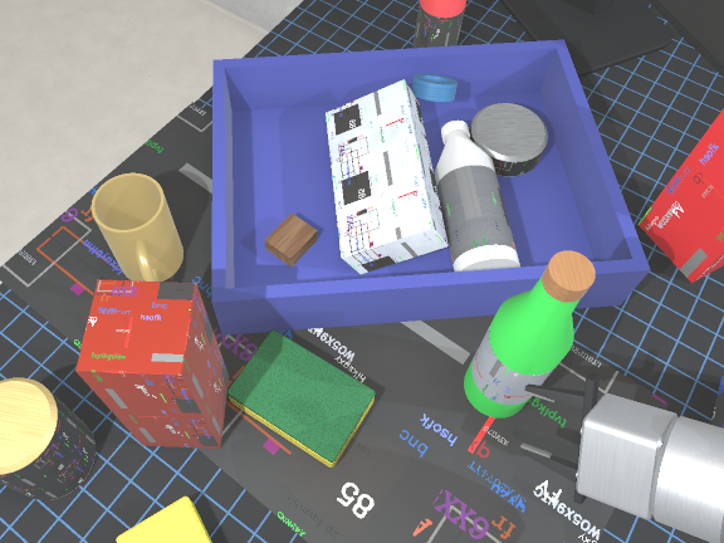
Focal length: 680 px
**Question:** Distance of the can located at [27, 439] from the lens? I need it in centimeters. Answer in a sentence.
**Answer:** It's 50.0 centimetres away.

**Question:** Which lies at a shorter distance from the camera: the bottle located at [528, 337] or the surface at [689, 229]? Answer in a sentence.
**Answer:** The bottle located at [528, 337] is closest.

**Question:** is the surface at [99, 29] nearer to camera compared to the box located at [156, 362]
Answer yes or no.
**Answer:** No

**Question:** The surface at [515, 35] and the surface at [693, 253]: which is further from the camera? Answer in a sentence.
**Answer:** I'd go with the surface at [515, 35].

